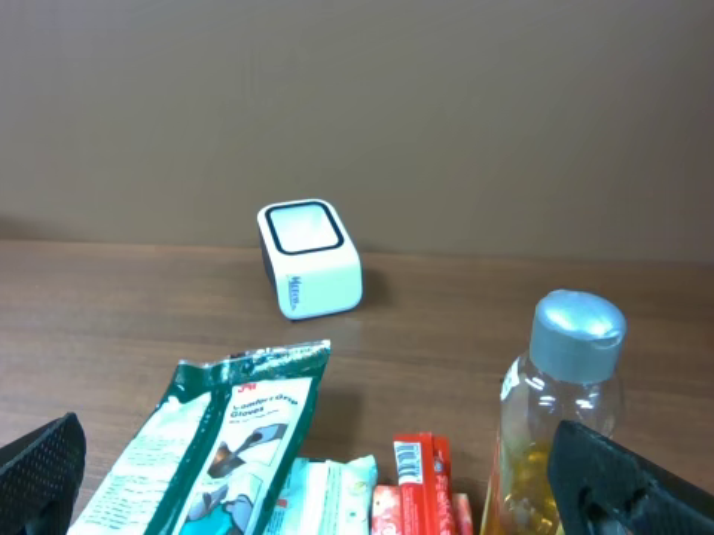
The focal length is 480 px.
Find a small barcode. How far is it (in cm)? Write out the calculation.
Pixel: (405, 448)
Edges: (408, 443), (408, 482)
Apparent span = 482 - 443 = 39 px
Physical span ~ 2.4 cm
Depth = focal length * physical span / apparent span = 480 * 2.4 / 39 = 29.5 cm
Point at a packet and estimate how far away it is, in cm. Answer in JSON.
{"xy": [194, 480], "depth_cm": 29.3}
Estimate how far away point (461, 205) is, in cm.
58.6
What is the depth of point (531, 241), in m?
0.59
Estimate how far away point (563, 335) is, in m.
0.17
